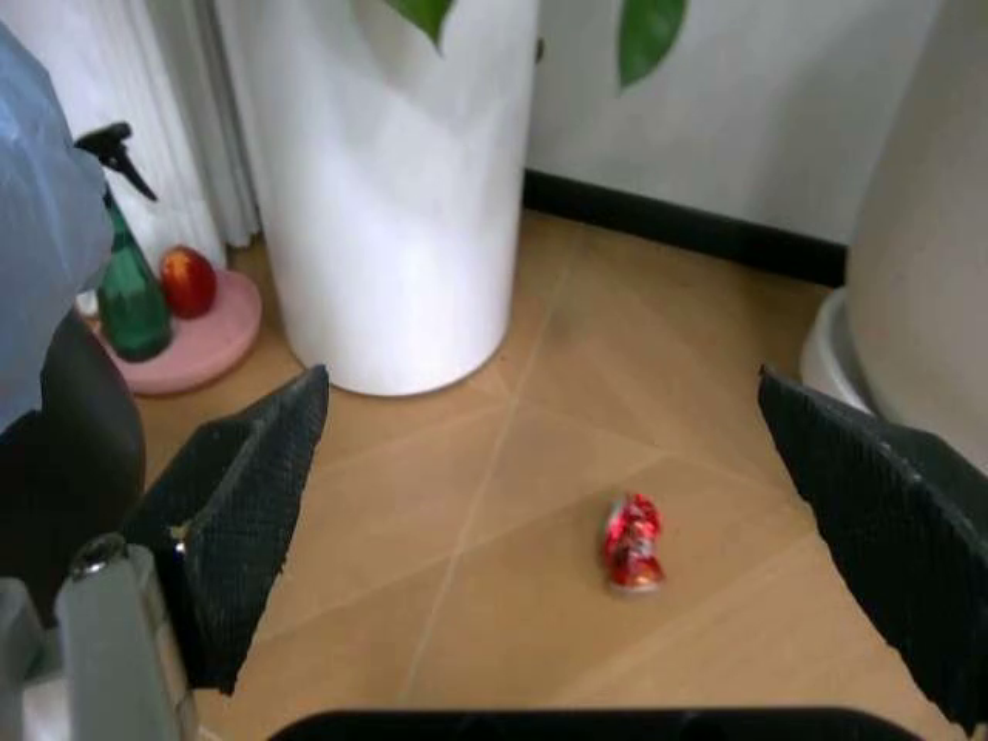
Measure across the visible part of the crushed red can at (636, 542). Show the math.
Physical size ≈ 5.0 cm
Endpoints: (605, 545), (655, 541)
Apparent size = √((655 − 605)² + (545 − 541)²) = 50 px
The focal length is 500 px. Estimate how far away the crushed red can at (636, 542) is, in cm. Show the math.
Distance from the camera = focal length × physical size ÷ apparent size = 500 × 5.0 ÷ 50 = 50.0 cm
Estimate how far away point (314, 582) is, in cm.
51.0
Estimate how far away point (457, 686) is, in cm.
45.6
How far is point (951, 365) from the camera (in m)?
0.456
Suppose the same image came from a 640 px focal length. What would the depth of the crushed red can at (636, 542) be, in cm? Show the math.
Distance from the camera = focal length × physical size ÷ apparent size = 640 × 5.0 ÷ 50 = 64.0 cm
